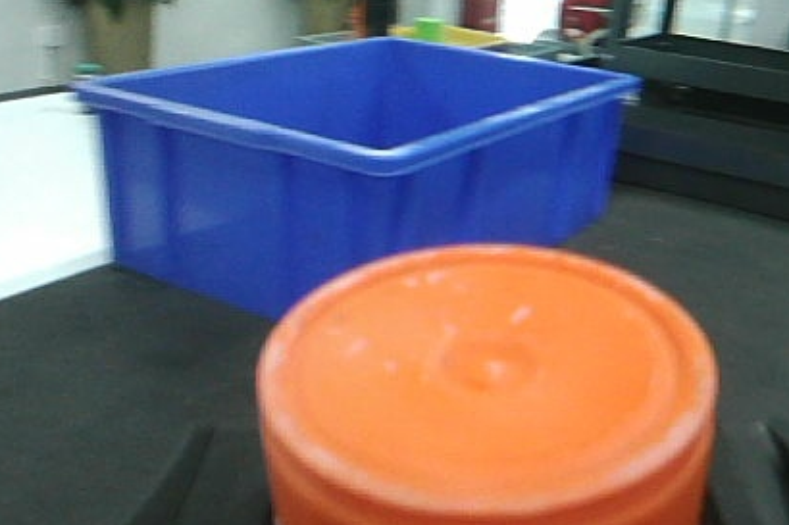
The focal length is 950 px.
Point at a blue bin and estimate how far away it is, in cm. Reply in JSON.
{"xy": [362, 172], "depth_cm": 67.0}
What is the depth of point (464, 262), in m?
0.110
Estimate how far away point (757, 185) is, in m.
1.121
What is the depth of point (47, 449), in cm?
61.5
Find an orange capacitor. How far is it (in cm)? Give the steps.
Position in the image: (485, 375)
Edge pixels: (270, 482), (707, 482)
Apparent span = 707 − 270 = 437 px
Real span ≈ 4.0 cm
Depth = focal length × real span / apparent span = 950 × 4.0 / 437 = 8.7 cm
